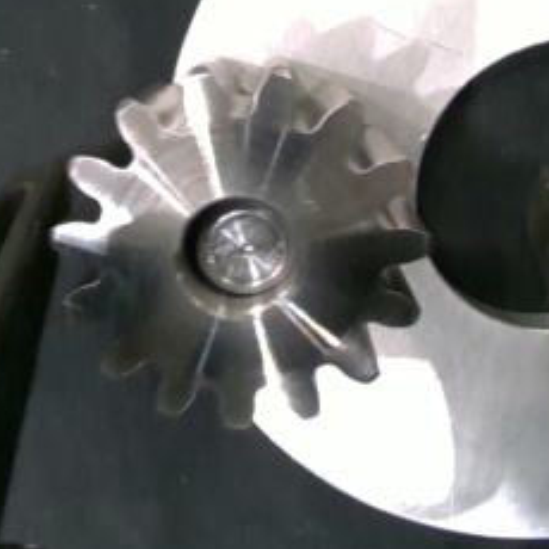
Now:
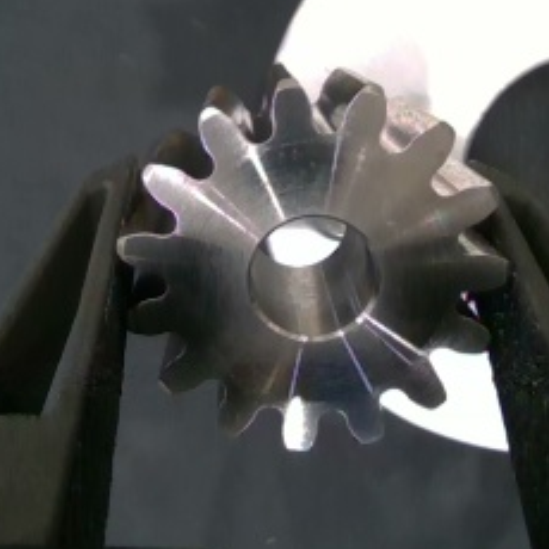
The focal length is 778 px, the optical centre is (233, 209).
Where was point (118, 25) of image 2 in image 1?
out of view
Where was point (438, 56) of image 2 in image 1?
[384, 45]
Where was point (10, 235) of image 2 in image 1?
out of view
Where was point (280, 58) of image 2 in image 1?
[185, 51]
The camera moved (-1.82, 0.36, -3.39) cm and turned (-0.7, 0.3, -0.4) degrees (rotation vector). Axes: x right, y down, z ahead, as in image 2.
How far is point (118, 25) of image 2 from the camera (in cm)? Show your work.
Match in image 1: out of view, so can't triangulate
Depth ~ 16.6 cm
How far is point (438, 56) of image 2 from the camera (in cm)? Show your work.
Match in image 1: (384, 45)
Lens distortion: small
Corrected for the turn = (384, 45) rotated by (0.7, -0.3, 0.4) degrees = (381, 36)
Disparity in x = 381 - 438 = -57 px
Pixels from centre = 381 - 233 = 148 px
Depth = (focal length * move right - pixels from centre * move ahead) / disparity = (778 * (-1.82) - 148 * (-3.39)) / (-57) = (-1415.96 - (-501.72)) / (-57) = -914.24 / (-57) = 16.0 cm
